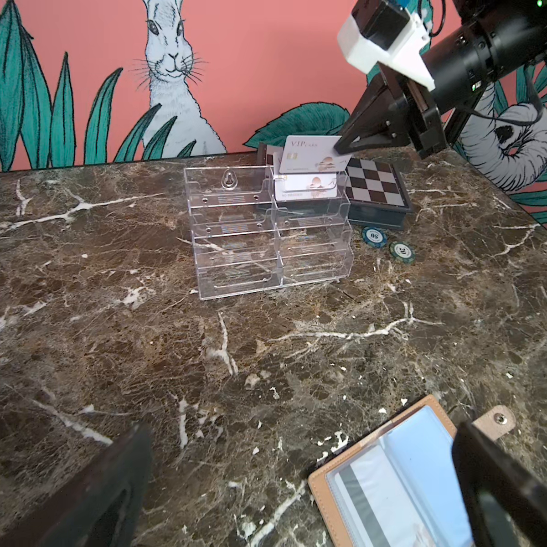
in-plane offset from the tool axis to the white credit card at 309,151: 17 mm to the right; 38 mm up
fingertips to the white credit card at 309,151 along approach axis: 308 mm
